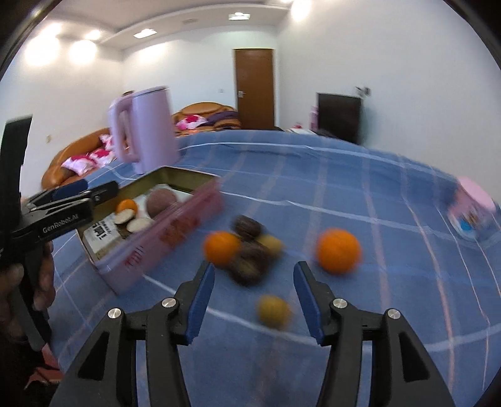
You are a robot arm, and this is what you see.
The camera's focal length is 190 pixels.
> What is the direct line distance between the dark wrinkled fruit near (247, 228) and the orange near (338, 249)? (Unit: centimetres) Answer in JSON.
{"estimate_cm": 9.3}
